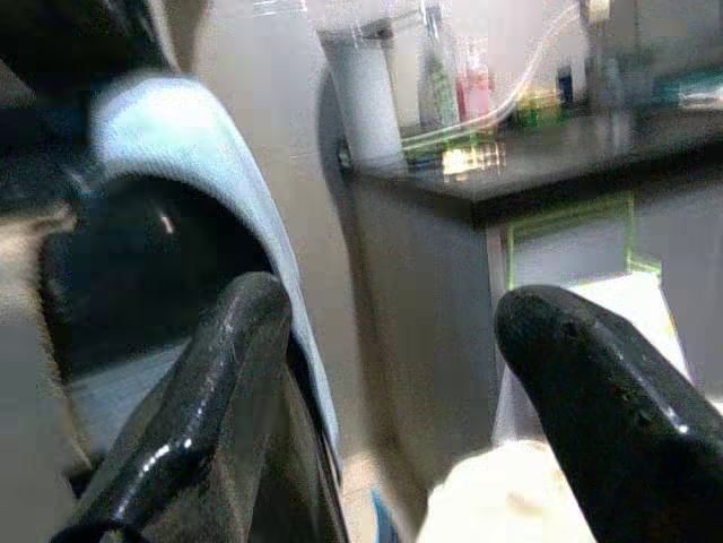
Question: Let me know the depth of the blue cloth located at (202, 147). (in centimeters)
Answer: 21.6 centimeters

Question: Let me know the depth of point (588, 428). (in centimeters)
Answer: 7.3 centimeters

Question: Let me know the depth of point (656, 520). (in centimeters)
Answer: 6.1 centimeters

Question: Let me know the depth of point (615, 476). (in centimeters)
Answer: 6.7 centimeters

Question: Let me know the depth of point (288, 304). (in centimeters)
Answer: 10.5 centimeters

Question: Let me know the depth of point (244, 29). (in centimeters)
Answer: 88.7 centimeters

